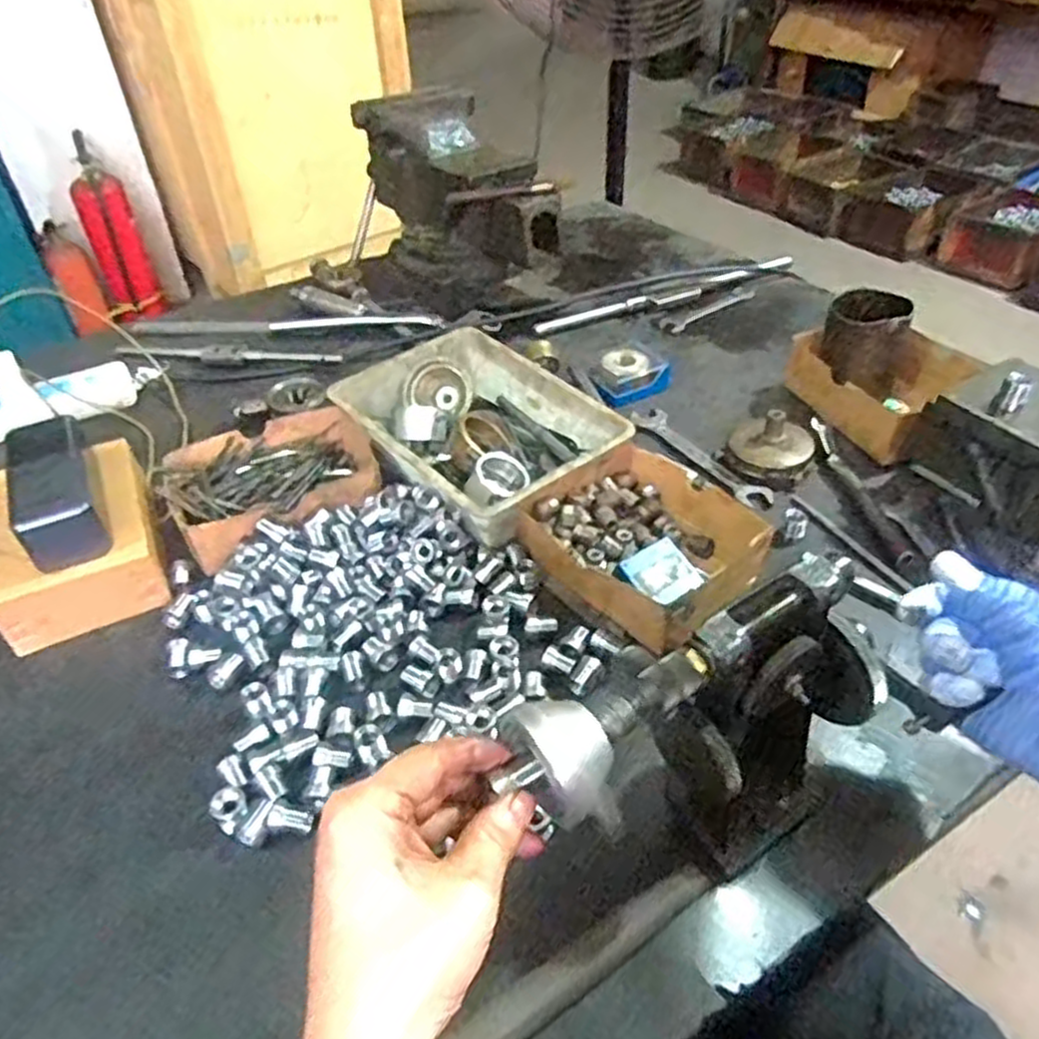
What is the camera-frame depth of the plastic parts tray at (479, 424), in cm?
72.0
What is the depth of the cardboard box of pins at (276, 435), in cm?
70.3
